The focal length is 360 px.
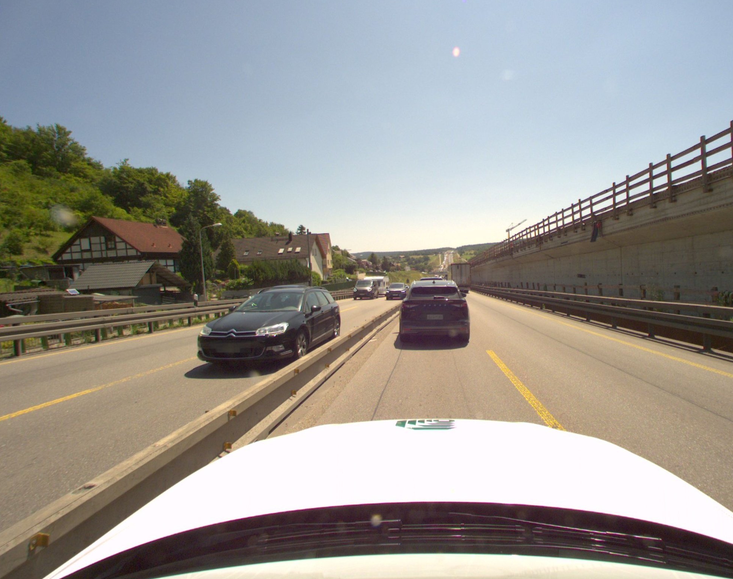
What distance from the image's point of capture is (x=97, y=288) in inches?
1367

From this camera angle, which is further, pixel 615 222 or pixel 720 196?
pixel 615 222

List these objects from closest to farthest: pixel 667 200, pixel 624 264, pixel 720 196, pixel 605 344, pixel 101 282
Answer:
pixel 605 344 < pixel 720 196 < pixel 667 200 < pixel 624 264 < pixel 101 282

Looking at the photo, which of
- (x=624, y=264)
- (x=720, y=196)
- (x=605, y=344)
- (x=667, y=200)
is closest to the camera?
(x=605, y=344)

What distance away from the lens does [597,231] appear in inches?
652

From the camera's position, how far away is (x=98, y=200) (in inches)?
2712

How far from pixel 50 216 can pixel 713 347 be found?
235ft

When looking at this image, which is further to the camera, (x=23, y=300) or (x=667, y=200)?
(x=23, y=300)

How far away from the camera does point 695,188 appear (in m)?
10.3

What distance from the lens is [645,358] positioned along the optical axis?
20.3ft

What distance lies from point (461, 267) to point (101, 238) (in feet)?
134

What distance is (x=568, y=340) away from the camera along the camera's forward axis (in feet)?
27.8

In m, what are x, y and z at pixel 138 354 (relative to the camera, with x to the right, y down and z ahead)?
(-5.13, 1.47, 9.34)

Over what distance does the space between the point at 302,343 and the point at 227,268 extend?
49174 mm

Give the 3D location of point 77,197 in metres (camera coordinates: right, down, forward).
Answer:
(-45.72, -14.82, 66.52)

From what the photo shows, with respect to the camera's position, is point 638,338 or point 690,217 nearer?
point 638,338

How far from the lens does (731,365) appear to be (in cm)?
537

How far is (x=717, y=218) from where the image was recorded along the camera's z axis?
9913 millimetres

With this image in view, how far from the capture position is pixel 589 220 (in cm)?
1789

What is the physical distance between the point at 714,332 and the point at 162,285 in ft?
145

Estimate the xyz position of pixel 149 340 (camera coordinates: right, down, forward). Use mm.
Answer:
(-6121, 1452, 11677)

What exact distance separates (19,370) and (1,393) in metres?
2.13

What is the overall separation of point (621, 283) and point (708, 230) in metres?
4.12
